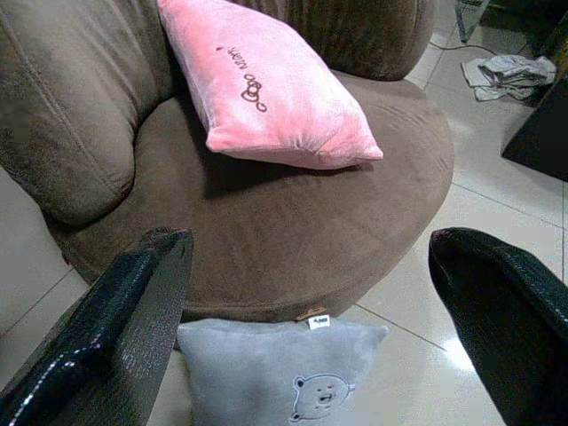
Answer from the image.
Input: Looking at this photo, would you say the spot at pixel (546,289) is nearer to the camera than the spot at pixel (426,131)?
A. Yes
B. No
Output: A. Yes
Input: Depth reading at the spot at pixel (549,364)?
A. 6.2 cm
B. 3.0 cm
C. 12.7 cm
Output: A. 6.2 cm
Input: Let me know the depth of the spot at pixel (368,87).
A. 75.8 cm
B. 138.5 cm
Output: A. 75.8 cm
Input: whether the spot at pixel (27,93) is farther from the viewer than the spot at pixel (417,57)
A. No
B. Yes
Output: A. No
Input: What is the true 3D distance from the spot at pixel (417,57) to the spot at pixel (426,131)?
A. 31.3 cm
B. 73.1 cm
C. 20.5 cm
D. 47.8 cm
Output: C. 20.5 cm
